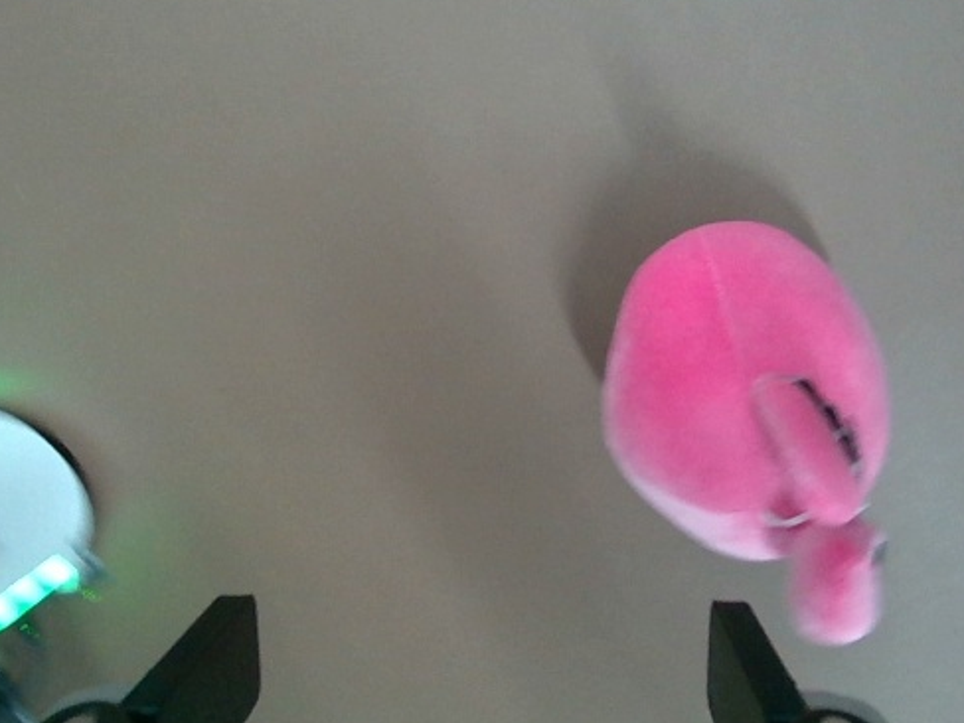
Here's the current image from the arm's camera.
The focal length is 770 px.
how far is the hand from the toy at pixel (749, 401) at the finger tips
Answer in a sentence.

The straight-line distance between the gripper tips and the toy at pixel (749, 401) is 0.204 m.

